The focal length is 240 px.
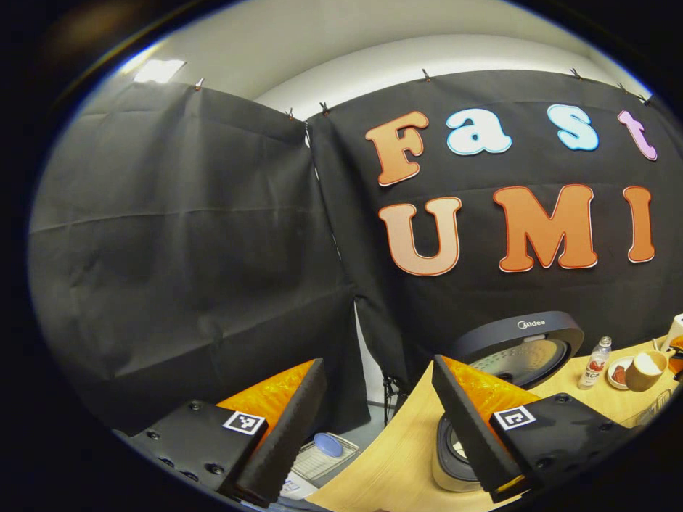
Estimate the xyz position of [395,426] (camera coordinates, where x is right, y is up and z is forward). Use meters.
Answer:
(0.128, -0.532, 0.459)

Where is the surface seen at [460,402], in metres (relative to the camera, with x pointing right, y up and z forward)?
(0.055, -0.082, 0.080)

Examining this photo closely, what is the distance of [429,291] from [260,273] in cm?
62.3

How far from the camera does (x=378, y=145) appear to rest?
2.834ft

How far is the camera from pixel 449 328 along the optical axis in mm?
821

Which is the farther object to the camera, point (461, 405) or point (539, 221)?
point (539, 221)

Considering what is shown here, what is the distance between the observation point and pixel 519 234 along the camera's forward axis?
58.6cm

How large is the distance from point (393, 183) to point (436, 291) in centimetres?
51.2

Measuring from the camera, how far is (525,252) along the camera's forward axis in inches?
22.95

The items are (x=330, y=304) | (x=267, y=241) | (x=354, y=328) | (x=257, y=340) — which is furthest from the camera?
(x=354, y=328)

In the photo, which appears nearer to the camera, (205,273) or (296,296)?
(205,273)

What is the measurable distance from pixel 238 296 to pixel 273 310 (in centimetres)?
14.3

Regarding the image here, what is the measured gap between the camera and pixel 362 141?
2.988 ft

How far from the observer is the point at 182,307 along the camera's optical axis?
1.508 ft

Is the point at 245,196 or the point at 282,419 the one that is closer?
the point at 282,419

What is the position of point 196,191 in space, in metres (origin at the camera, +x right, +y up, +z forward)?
(-0.412, 0.203, 0.536)

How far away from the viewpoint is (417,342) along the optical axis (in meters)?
0.980

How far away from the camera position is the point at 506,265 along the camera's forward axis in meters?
0.631

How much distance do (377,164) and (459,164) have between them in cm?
34.5

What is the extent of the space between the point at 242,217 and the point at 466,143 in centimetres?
80.7

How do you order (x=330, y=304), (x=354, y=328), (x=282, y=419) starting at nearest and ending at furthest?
1. (x=282, y=419)
2. (x=330, y=304)
3. (x=354, y=328)

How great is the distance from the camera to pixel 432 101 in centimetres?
67.2

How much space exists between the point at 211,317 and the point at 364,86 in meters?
1.262
